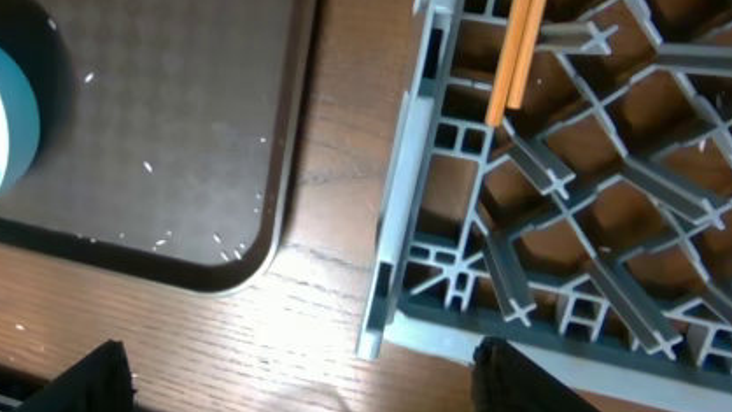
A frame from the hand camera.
> Along the direction of approach, how far does the chopstick seen at (527, 53) lie ahead of the tips, in metres?
0.187 m
> Give the straight-line distance between the brown tray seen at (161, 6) and the tool tip. Use metres.
0.268 m
> Shift needed to aim at the chopstick seen at (527, 53), excluding any forward motion, in metres?
right: 0.107 m, up: 0.016 m
